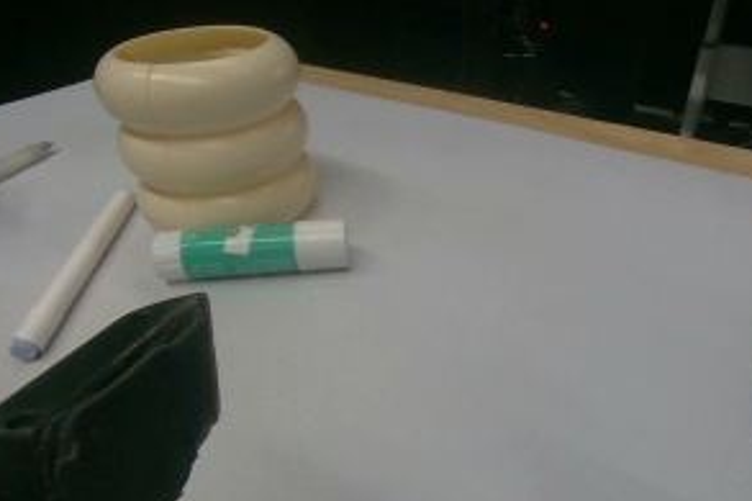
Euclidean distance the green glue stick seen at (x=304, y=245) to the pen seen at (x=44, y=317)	0.121 meters
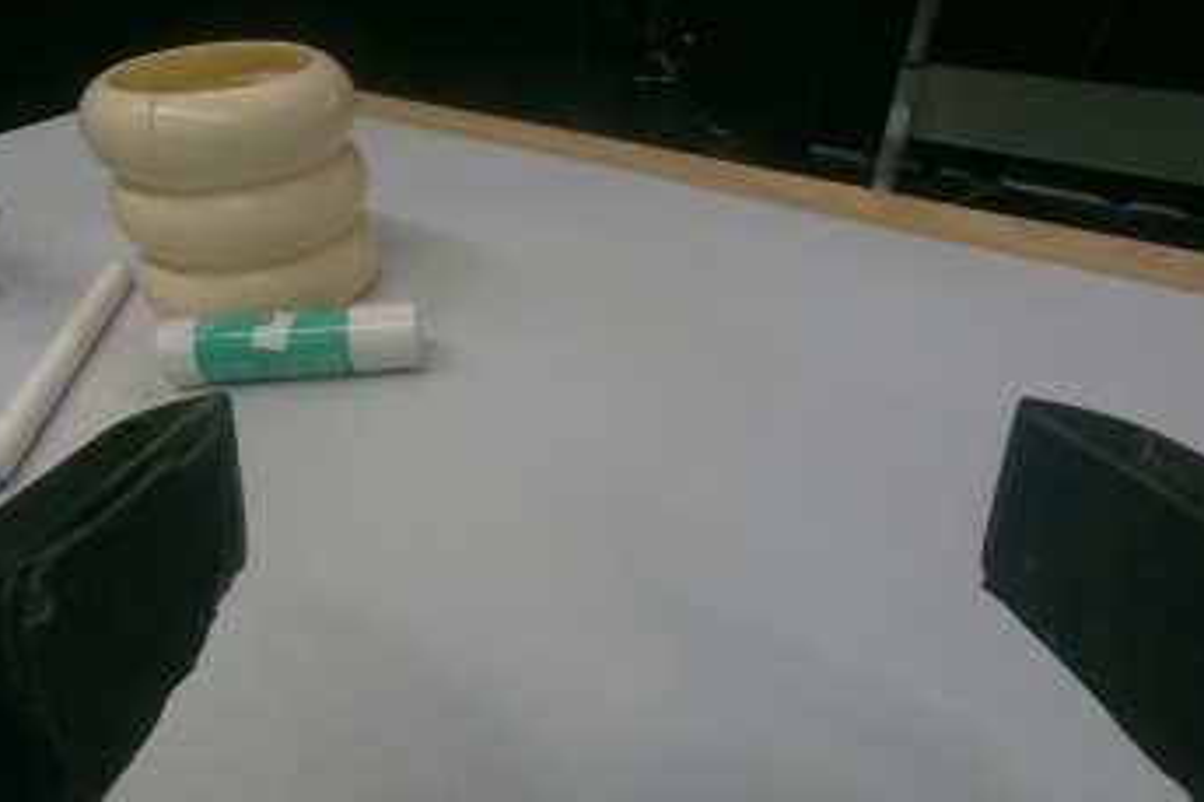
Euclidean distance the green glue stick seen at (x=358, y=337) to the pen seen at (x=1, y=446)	0.122 meters
